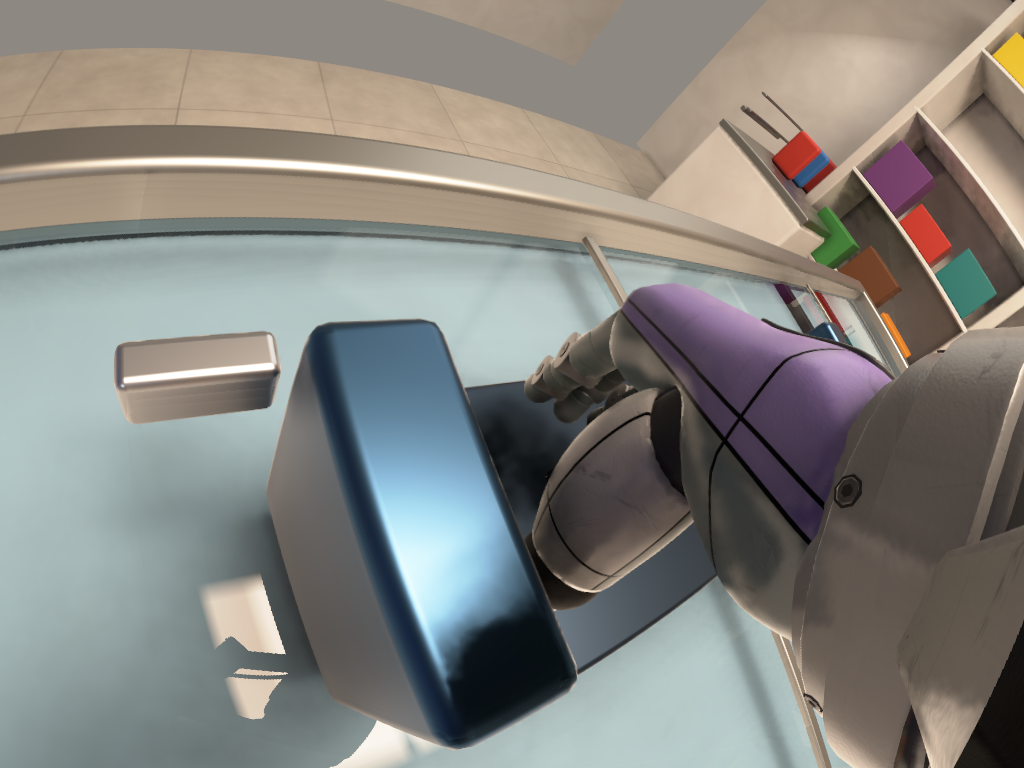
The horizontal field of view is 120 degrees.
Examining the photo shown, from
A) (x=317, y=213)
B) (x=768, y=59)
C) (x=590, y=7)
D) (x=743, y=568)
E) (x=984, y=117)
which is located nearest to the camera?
(x=743, y=568)

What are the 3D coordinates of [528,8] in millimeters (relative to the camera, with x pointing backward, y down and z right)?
(-3033, -2913, 128)

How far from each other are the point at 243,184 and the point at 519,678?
0.240 metres

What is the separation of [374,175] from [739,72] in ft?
10.984

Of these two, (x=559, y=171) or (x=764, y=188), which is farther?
(x=559, y=171)

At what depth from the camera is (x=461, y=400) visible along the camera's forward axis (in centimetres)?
9.3

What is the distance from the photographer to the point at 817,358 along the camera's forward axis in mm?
64

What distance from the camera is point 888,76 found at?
1773mm

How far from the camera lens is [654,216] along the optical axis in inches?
15.77

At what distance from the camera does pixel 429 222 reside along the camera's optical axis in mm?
291

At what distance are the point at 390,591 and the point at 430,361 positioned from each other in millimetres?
44

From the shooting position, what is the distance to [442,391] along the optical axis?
9.1 cm

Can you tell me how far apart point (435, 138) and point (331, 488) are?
6.915 feet

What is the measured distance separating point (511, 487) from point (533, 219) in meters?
0.199

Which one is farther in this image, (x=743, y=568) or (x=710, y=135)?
(x=710, y=135)

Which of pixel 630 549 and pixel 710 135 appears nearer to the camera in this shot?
pixel 630 549

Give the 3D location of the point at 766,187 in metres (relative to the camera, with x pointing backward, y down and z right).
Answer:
(-1.667, -0.783, 1.014)

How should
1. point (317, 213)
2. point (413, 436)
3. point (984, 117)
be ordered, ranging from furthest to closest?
point (984, 117)
point (317, 213)
point (413, 436)

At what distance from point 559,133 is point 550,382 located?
280.7 cm

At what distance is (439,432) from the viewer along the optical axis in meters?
0.086

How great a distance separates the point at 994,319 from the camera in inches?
48.93

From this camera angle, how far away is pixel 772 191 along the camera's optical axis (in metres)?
1.652

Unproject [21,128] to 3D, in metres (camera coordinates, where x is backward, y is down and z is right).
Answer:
(-0.851, -0.826, -1.587)
